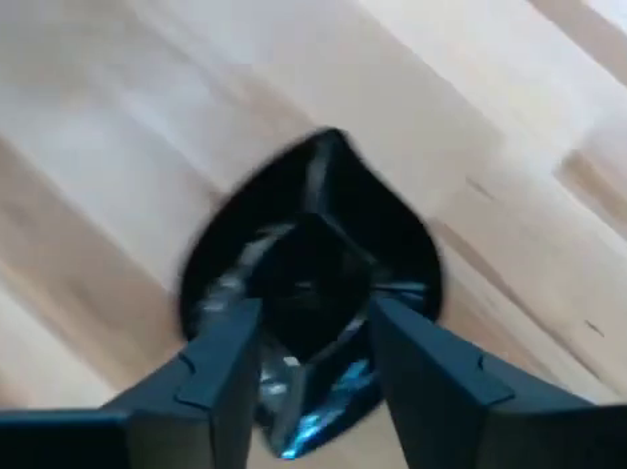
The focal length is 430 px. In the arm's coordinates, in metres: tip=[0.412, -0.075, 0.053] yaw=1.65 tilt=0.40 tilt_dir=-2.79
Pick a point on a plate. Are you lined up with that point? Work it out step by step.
Plate: pixel (306, 267)
Spot straight below the gripper: (321, 304)
Error right in the picture: about -0.005 m
Error up in the picture: about 0.010 m
Picture right, in the arm's axes = (cos(yaw), sin(yaw)) = (cos(1.65), sin(1.65)) = (-0.079, 0.997)
Picture up, in the arm's axes = (-sin(yaw), cos(yaw)) = (-0.997, -0.079)
Move = error right * picture right + error up * picture up = -0.005 * (-0.079, 0.997) + 0.010 * (-0.997, -0.079) = (-0.010, -0.006) m
New position = tip + move = (0.412, -0.075) + (-0.010, -0.006) = (0.402, -0.081) m
Length of the move = sqrt((-0.010)^2 + (-0.006)^2) = 0.012 m
Lined up (within 0.02 m)? 0.012 < 0.02, so yes
